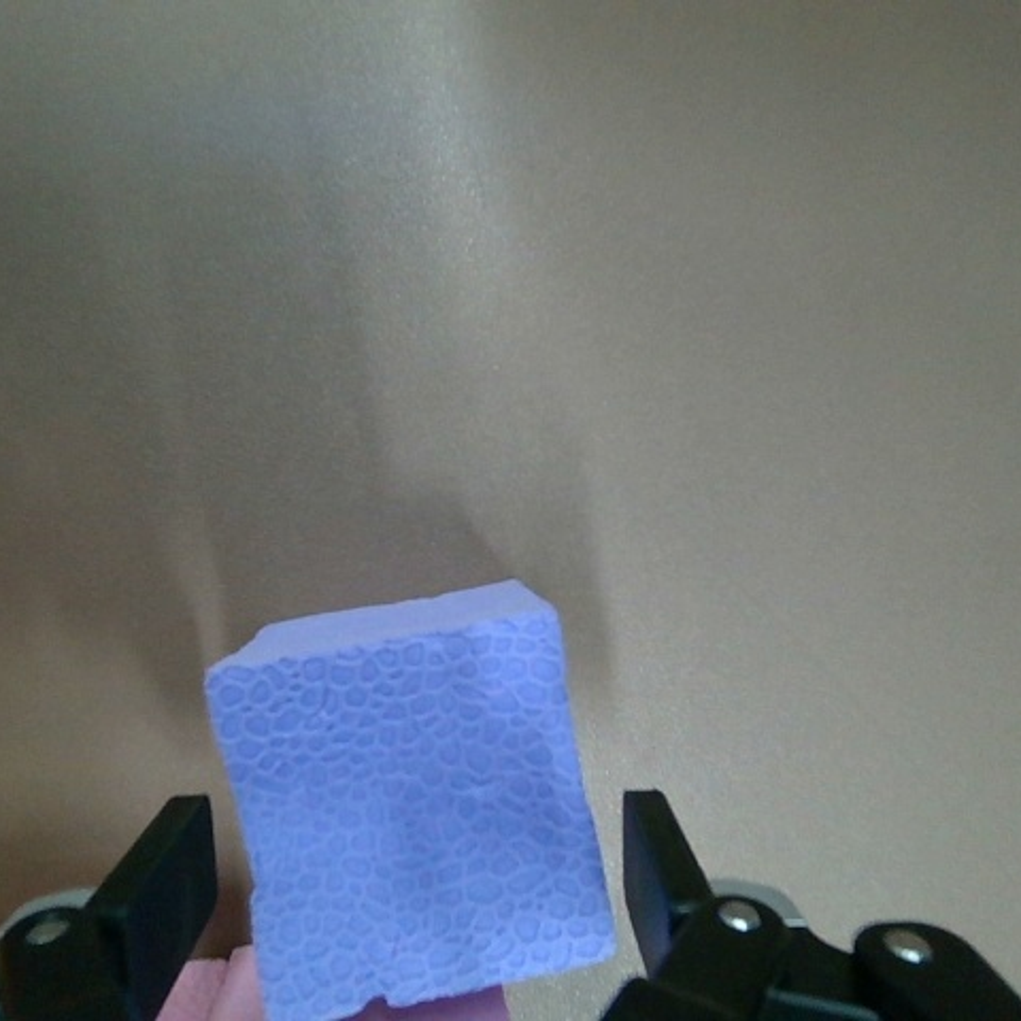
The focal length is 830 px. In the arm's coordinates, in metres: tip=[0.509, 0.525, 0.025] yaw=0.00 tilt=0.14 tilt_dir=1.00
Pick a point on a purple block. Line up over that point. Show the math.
Purple block: pixel (411, 822)
Where the gripper would land: (418, 813)
Gap right in the image ~ -0.002 m
Gap up in the image ~ 0.011 m
Image right, in the arm's axes = (cos(yaw), sin(yaw)) = (cos(0.00), sin(0.00)) = (1.000, 0.000)
Image up, in the arm's axes = (-sin(yaw), cos(yaw)) = (0.000, 1.000)
Move = gap right * image right + gap up * image up = -0.002 * (1.000, 0.000) + 0.011 * (0.000, 1.000) = (-0.002, 0.011) m
New position = tip + move = (0.509, 0.525) + (-0.002, 0.011) = (0.507, 0.536) m
Length of the move = sqrt((-0.002)**2 + 0.011**2) = 0.011 m
Lined up to begin with (within 0.02 m)? 0.011 < 0.02, so yes
